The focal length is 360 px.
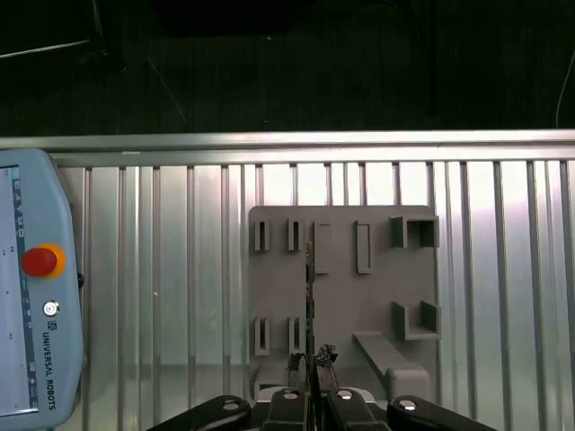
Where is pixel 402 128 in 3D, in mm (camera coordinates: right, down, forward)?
(396, -314, 1228)

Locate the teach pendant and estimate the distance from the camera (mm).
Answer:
(36, 351), 365 mm

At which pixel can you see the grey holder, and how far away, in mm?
(359, 301), 397 mm

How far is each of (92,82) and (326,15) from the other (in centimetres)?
85.4

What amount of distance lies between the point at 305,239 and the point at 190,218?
133 mm

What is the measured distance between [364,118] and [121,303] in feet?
3.419

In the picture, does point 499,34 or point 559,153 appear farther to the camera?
point 499,34

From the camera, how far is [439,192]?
410 millimetres

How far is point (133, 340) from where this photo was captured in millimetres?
400

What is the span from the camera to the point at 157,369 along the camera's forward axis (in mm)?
399

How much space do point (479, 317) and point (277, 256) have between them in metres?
0.241

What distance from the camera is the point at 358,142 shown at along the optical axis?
41.1 cm

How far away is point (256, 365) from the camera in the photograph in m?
0.395

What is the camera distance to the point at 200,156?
0.412 meters

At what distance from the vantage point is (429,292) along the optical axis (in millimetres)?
397

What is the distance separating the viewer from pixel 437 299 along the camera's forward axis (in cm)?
40.1

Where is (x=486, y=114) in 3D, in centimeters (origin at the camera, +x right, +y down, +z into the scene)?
(69.8, -36.9, 123.7)

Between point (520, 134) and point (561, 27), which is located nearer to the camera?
point (520, 134)
